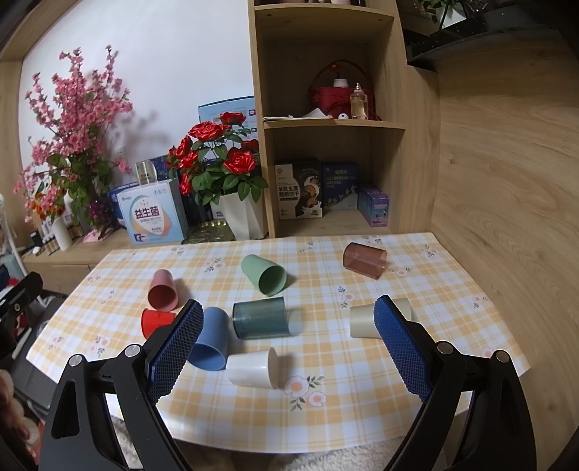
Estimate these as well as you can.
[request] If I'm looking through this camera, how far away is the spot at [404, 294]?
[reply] 0.457 metres.
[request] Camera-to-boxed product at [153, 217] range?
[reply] 0.779 metres.
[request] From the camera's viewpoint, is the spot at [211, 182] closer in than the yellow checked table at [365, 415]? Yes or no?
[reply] No.
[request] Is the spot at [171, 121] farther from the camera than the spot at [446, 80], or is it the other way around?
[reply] The spot at [171, 121].
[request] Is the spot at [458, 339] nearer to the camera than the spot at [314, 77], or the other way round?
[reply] The spot at [458, 339].
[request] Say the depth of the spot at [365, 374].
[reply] 0.303 metres.
